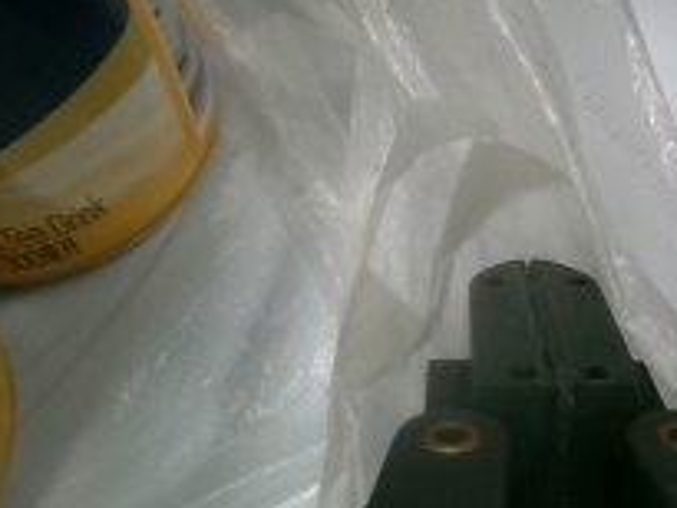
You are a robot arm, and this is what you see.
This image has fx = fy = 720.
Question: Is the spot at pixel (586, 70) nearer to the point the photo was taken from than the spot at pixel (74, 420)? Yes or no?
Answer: No

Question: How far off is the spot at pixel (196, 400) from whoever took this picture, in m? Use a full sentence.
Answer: From the look of it, the spot at pixel (196, 400) is 0.113 m from the camera.

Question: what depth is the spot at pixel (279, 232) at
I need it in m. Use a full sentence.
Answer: The distance from the camera to the spot at pixel (279, 232) is 0.129 m.

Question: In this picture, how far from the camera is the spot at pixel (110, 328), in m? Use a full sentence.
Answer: In this image, the depth of the spot at pixel (110, 328) is roughly 0.119 m.

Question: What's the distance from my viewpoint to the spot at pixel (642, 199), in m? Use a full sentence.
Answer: The photo places the spot at pixel (642, 199) at a depth of 0.116 m.

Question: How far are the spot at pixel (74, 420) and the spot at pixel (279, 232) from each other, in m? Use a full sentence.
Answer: The estimated distance from the spot at pixel (279, 232) to the spot at pixel (74, 420) is 0.043 m.

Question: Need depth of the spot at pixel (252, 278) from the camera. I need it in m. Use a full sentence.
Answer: The distance between the camera and the spot at pixel (252, 278) comes out to 0.124 m.

